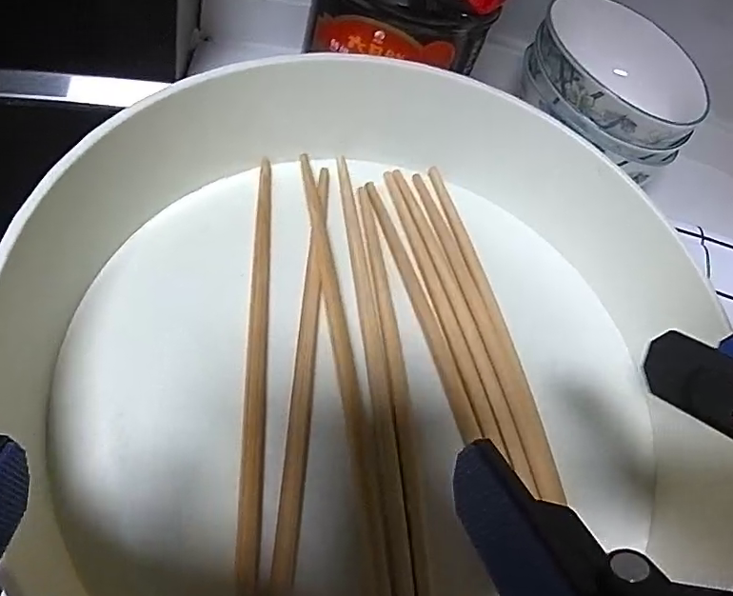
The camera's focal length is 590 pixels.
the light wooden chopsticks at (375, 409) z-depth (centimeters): 22.1
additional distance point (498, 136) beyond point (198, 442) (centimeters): 7.9
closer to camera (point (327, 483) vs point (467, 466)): point (467, 466)
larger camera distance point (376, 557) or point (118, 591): point (376, 557)
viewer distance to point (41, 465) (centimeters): 17.0
